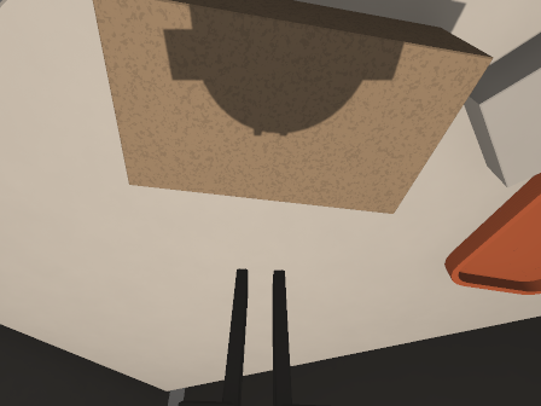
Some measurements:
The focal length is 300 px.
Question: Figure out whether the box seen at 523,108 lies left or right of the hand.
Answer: Right.

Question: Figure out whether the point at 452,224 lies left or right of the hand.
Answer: Right.

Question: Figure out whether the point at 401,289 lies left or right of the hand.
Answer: Right.

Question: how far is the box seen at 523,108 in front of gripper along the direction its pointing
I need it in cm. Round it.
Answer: 14 cm.

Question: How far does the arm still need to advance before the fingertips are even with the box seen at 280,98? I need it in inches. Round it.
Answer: 4 in.

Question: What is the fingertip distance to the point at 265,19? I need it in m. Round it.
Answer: 0.12 m.

